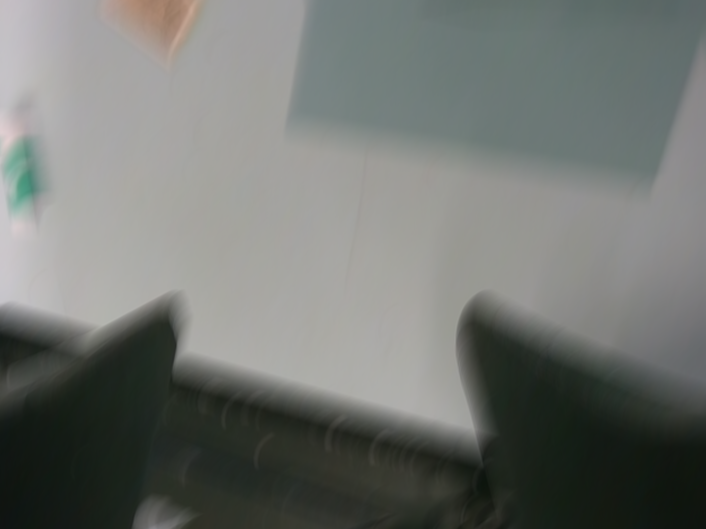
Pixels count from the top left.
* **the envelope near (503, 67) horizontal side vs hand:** right
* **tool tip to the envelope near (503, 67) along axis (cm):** 18
